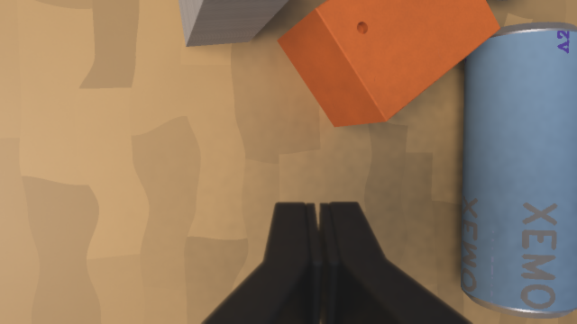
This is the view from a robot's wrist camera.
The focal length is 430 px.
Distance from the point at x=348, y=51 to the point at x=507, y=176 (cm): 9.7
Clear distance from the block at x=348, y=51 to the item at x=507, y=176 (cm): 0.8
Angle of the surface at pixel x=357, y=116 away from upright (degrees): 0
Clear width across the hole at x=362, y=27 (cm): 0.5
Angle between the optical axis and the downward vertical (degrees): 18
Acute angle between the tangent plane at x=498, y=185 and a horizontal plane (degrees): 66
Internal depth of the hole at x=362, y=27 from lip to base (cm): 0.4
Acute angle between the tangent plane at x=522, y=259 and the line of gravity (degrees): 46
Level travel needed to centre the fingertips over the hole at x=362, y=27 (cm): 7.8
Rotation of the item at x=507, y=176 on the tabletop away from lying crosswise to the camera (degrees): 90
